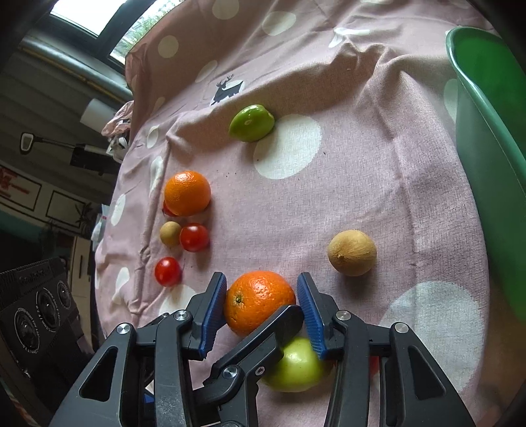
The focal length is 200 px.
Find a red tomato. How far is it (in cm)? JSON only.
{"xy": [194, 239], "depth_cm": 17.1}
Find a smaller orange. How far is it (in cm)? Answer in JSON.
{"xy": [256, 294], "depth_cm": 10.3}
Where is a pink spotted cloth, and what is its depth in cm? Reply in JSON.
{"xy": [355, 80], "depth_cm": 13.2}
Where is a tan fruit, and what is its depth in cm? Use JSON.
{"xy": [351, 251], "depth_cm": 9.5}
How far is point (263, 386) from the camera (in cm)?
11.0
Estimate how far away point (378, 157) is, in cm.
11.7
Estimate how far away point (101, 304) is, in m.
0.31
